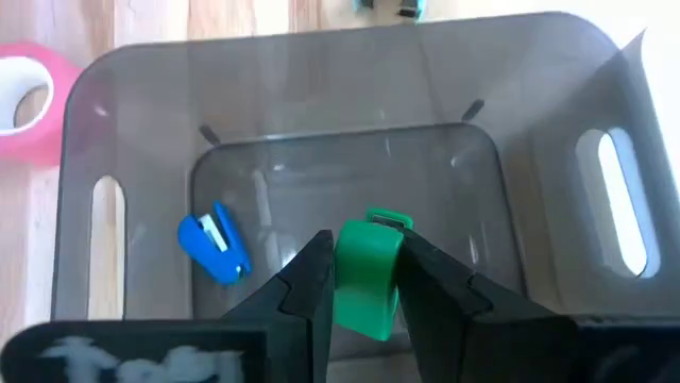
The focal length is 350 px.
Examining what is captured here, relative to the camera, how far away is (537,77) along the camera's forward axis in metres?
0.15

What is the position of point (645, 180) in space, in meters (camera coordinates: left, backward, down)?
(-0.108, -0.120, -0.004)

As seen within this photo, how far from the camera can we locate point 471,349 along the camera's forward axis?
0.197 ft

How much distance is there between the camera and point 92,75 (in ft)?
0.39

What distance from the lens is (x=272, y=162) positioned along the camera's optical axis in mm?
194

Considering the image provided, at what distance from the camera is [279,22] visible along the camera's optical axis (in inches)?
8.46

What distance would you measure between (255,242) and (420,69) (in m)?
0.12

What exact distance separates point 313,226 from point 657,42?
0.534ft

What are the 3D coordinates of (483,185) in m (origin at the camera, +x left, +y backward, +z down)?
(-0.082, -0.193, -0.004)

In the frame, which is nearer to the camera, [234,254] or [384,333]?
[384,333]

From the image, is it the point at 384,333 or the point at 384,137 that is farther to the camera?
the point at 384,137

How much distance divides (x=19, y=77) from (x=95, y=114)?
0.11 m

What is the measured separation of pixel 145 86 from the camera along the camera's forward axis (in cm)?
13.3

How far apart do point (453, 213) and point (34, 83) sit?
0.25 meters

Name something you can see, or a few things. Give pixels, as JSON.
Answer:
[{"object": "open grey see-through bin", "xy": [128, 65]}]

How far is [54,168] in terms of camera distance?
0.633 ft

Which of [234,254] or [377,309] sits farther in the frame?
[234,254]

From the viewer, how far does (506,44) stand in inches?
5.38
